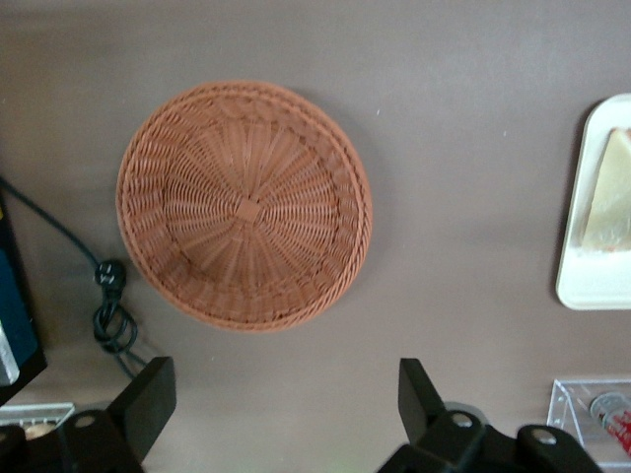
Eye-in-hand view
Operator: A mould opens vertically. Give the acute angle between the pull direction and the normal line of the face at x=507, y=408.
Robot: 0 degrees.
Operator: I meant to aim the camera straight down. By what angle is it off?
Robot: 18 degrees.
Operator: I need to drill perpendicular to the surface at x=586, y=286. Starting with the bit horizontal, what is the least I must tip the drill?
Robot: 90 degrees.
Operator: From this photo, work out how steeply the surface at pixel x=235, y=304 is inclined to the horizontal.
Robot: 57 degrees.
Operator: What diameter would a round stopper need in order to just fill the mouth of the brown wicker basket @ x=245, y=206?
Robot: 27.2 centimeters.
